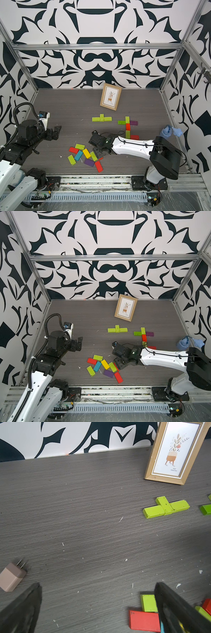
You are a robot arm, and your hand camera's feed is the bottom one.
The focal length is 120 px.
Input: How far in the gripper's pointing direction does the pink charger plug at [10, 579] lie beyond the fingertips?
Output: The approach-axis offset between the TCP and the pink charger plug at [10, 579] is 4.6 inches.
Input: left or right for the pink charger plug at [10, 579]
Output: Aligning the TCP with the pink charger plug at [10, 579] requires a shift to the left.
